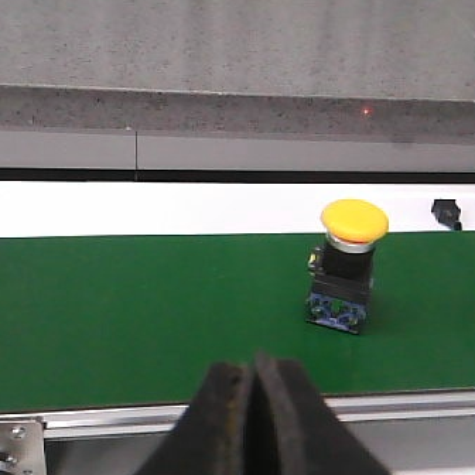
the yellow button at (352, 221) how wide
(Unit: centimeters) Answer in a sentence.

The yellow button at (352, 221) is approximately 3.7 cm in width.

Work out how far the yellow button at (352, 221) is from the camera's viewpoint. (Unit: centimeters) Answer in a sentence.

The estimated depth of the yellow button at (352, 221) from the camera is 38.5 cm.

